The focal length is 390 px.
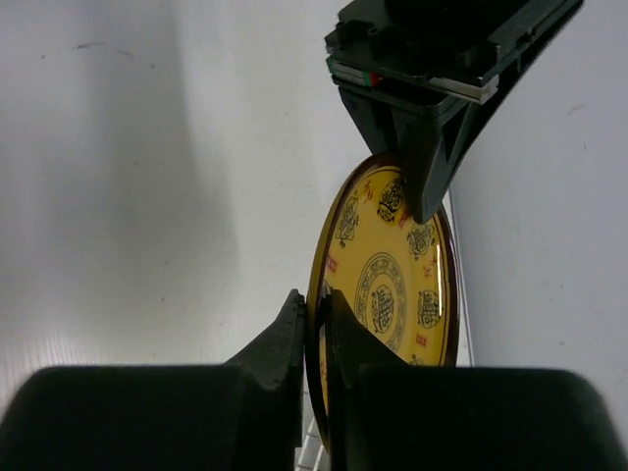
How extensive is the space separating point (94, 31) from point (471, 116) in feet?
0.970

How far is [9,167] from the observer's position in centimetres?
25.0

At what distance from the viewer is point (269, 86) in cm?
41.6

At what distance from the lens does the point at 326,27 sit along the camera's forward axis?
493 millimetres

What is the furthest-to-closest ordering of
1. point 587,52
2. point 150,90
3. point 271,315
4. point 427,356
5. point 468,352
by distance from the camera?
1. point 468,352
2. point 587,52
3. point 150,90
4. point 427,356
5. point 271,315

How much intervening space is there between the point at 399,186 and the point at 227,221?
221 mm

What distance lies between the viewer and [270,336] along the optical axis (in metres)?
0.097

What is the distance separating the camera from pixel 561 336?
0.636 m

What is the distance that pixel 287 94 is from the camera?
435mm

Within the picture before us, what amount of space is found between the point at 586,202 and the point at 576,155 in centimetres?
7.6

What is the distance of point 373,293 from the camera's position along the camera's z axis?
18.0 centimetres

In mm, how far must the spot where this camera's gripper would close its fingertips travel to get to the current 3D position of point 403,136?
73

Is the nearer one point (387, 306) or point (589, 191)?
point (387, 306)

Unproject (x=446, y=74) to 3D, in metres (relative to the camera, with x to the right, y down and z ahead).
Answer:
(0.041, -0.052, 0.121)

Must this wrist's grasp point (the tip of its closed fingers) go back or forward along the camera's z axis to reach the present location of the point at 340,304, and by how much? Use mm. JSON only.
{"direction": "back", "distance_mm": 23}

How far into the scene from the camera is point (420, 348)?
0.214 m

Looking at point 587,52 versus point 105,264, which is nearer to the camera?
point 105,264

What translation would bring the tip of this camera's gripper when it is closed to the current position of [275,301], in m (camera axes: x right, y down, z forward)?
(-0.042, 0.041, 0.245)

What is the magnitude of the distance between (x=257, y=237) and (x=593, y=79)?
0.566 m

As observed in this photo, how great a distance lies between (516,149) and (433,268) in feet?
1.779

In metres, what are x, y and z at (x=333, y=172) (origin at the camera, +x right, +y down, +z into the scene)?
(0.018, -0.081, 0.475)

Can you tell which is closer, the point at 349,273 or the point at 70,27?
the point at 349,273

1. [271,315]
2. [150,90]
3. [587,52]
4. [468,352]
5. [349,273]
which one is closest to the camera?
[271,315]

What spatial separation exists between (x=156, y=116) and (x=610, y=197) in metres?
0.635

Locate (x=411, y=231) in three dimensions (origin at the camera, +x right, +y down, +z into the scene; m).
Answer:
(0.048, -0.004, 0.200)

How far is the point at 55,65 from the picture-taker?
0.275m

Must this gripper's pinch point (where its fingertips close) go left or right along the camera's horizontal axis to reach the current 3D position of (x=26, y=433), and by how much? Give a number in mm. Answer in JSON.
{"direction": "left", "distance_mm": 21}
